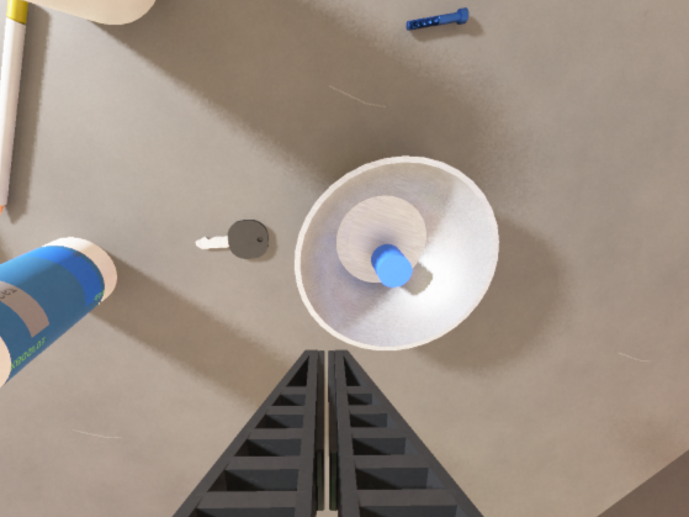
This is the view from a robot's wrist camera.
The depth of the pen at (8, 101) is 16.7 centimetres.
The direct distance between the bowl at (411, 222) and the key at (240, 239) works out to 11.6 centimetres.
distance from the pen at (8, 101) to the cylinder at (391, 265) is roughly 23.6 centimetres
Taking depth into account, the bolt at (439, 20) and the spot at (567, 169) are 13.3 centimetres apart.
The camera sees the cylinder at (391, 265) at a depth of 21.0 centimetres.
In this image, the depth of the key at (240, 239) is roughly 21.5 centimetres.
